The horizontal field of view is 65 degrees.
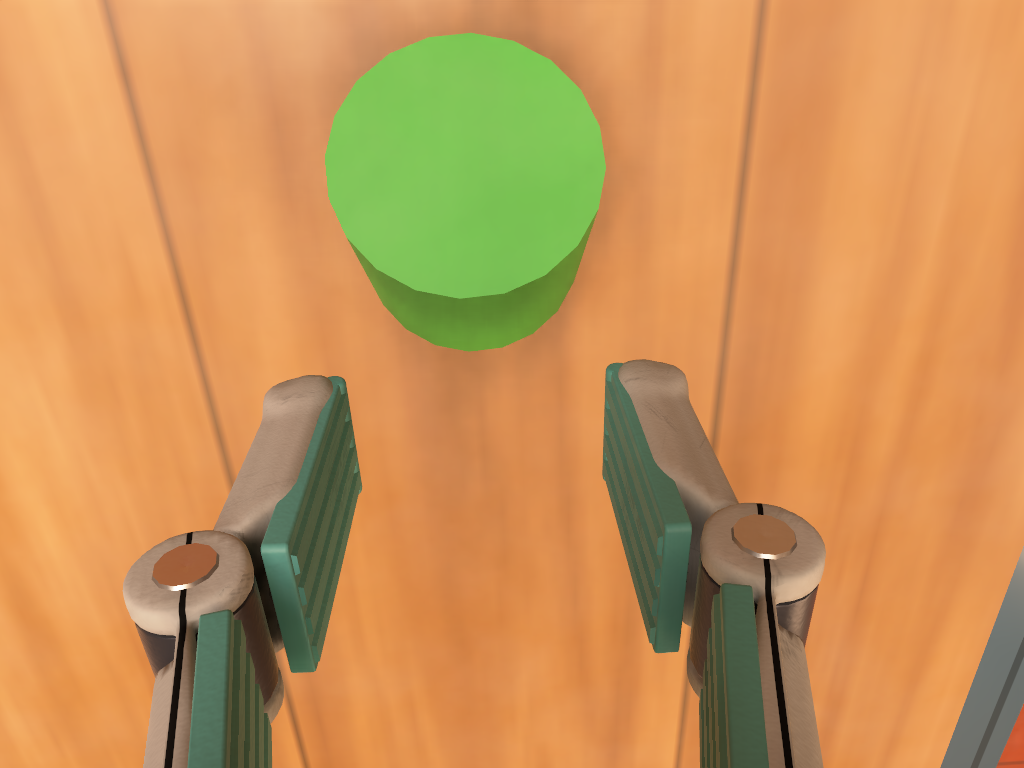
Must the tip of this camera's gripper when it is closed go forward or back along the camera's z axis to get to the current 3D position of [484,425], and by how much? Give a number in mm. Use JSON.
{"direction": "forward", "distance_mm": 93}

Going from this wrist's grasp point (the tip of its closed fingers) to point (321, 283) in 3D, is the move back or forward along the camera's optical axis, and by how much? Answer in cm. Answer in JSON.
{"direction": "forward", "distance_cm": 6.9}

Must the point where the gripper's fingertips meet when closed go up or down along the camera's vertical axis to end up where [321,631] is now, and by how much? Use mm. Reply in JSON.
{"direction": "down", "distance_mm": 21}

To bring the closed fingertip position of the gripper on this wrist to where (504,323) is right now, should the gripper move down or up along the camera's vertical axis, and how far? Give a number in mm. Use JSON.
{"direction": "up", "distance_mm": 26}

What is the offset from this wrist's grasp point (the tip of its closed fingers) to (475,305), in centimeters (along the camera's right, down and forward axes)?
(-0.1, -2.8, 0.5)

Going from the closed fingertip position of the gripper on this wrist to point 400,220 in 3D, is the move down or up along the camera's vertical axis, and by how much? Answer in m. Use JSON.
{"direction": "up", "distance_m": 0.042}

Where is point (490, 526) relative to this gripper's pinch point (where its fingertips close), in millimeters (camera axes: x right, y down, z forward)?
(-1, 29, 112)

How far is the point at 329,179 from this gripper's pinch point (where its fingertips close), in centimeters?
5.6

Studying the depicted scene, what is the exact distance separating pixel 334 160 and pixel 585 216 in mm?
44

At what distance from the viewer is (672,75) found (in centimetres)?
18.3

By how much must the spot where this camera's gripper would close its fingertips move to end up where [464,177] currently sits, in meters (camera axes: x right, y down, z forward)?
(-0.003, -0.050, 0.003)

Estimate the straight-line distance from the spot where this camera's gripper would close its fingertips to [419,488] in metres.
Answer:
0.107

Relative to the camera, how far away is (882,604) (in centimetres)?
27.3

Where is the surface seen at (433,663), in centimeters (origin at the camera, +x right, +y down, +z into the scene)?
(-2.7, 9.5, 27.7)

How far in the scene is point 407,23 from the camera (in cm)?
17.5

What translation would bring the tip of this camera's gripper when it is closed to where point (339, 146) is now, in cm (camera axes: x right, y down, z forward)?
(-2.4, -5.5, 0.3)

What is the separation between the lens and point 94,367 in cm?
21.4

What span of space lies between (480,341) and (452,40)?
5.9 cm

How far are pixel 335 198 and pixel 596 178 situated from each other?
0.044 metres

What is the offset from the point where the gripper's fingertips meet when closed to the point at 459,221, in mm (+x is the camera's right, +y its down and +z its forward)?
(-4, -42, 1)
